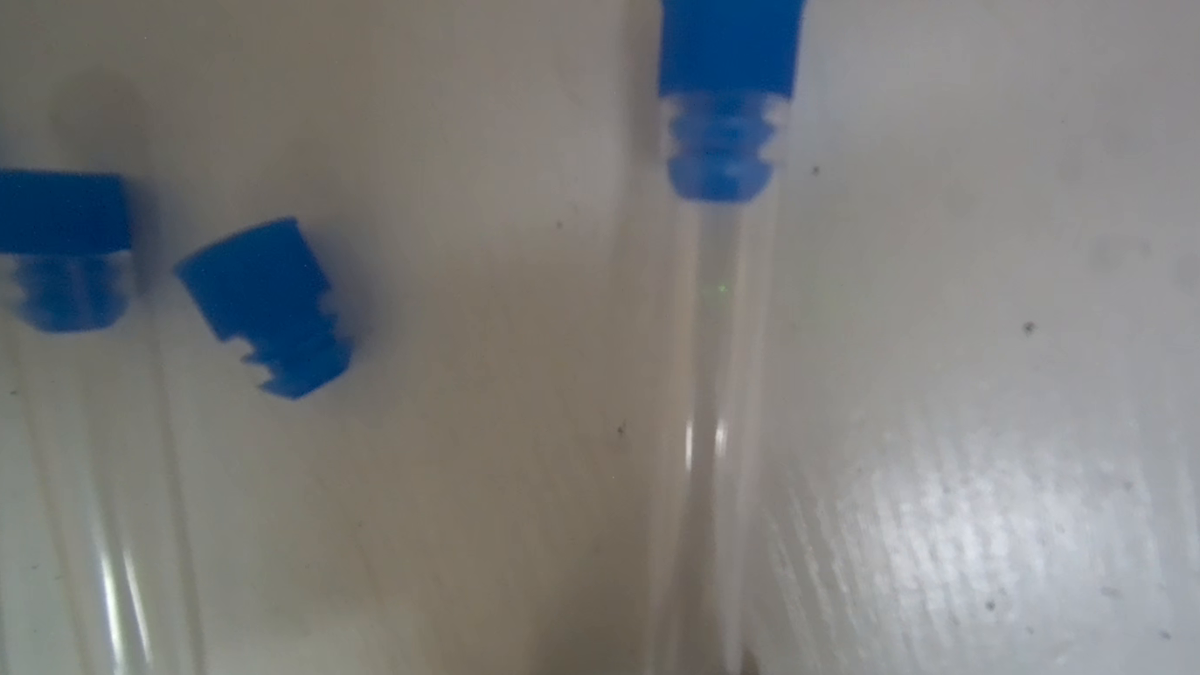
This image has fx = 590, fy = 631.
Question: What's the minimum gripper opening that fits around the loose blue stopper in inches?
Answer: 0.6

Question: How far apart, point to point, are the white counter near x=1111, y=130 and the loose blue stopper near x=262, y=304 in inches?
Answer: 4.2

